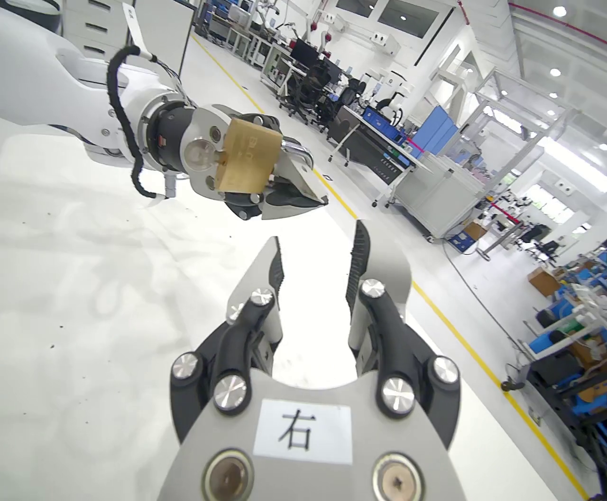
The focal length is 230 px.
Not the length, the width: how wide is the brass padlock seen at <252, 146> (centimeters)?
3.7 cm
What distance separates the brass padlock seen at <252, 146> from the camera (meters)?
0.158 m
